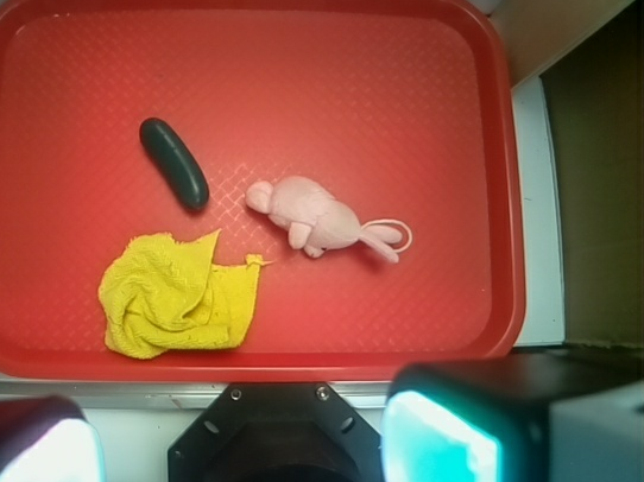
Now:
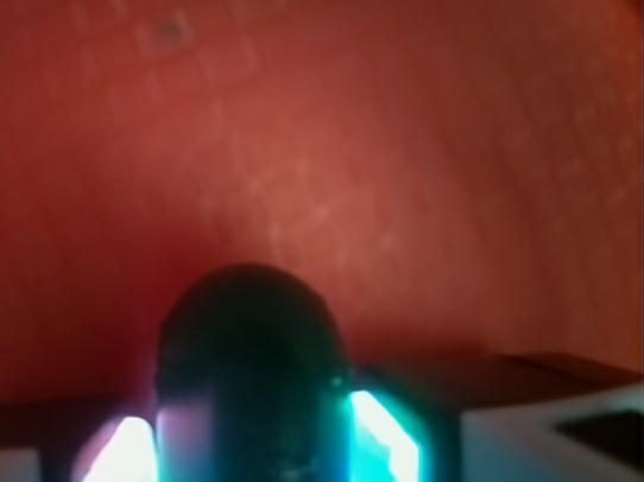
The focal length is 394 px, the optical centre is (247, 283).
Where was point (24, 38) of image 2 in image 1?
[133, 88]
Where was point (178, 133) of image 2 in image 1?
[174, 95]
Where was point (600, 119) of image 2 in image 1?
[267, 54]
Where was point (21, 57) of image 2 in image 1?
[134, 92]
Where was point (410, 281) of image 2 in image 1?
[235, 106]
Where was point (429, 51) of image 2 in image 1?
[220, 59]
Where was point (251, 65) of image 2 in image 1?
[184, 77]
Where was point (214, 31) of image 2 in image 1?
[174, 73]
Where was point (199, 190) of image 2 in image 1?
[183, 105]
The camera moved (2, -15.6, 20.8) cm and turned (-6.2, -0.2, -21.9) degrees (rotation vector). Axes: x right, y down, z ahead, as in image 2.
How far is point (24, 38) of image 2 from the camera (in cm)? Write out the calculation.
In image 1: (133, 88)
Lens distortion: too large to triangulate
Depth ≈ 6.3 cm
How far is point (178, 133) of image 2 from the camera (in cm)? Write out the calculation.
In image 1: (174, 95)
Lens distortion: small
With the camera's turn undone = (174, 95) rotated by (6.2, 0.2, 21.9) degrees = (259, 26)
Shift in y = 26 − 133 = -107 px
Pixels from centre = 26 − 283 = -257 px
Depth = (focal length × move down − pixels from centre × move ahead) / shift = (394 × (-15.6) − (-257) × 20.8) / (-107) = (-6146.4 − (-5345.6)) / (-107) = -800.8 / (-107) = 7.5 cm
